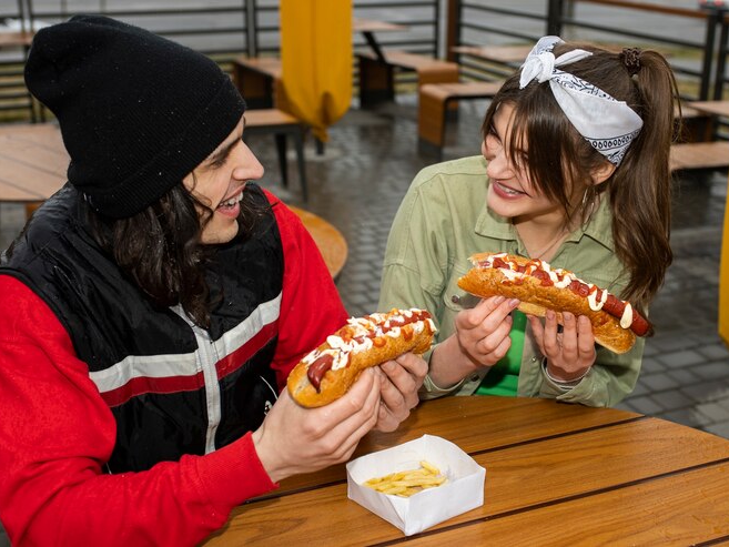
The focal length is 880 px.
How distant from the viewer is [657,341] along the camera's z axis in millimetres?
5543

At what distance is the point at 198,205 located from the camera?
6.46 ft

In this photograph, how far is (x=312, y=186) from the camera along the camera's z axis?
28.9 feet

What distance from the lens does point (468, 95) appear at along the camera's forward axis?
372 inches

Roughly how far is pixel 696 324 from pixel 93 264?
478 centimetres

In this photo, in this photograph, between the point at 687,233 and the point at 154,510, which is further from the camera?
the point at 687,233

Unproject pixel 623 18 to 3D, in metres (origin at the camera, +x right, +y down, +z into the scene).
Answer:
(6.59, -6.50, 22.27)

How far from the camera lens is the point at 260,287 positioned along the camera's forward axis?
7.40 ft

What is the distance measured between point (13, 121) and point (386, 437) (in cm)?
1070

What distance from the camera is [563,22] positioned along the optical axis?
424 inches

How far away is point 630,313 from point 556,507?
0.57 m

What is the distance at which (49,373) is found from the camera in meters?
1.78

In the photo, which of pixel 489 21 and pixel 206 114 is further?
pixel 489 21

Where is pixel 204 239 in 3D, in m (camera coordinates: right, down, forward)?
(-0.38, -0.08, 2.06)

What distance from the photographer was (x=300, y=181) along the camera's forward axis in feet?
29.6

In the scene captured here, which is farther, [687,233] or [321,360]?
[687,233]

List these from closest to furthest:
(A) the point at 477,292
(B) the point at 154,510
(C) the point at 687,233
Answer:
1. (B) the point at 154,510
2. (A) the point at 477,292
3. (C) the point at 687,233

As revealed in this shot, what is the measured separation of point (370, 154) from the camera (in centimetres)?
1005

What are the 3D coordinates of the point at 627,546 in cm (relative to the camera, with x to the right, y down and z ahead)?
(56, 58, 187)

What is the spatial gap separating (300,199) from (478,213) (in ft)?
18.8

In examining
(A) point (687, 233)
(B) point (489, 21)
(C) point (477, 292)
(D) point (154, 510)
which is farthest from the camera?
(B) point (489, 21)

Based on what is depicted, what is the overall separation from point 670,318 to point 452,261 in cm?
357

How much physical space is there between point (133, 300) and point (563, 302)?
1.08 m
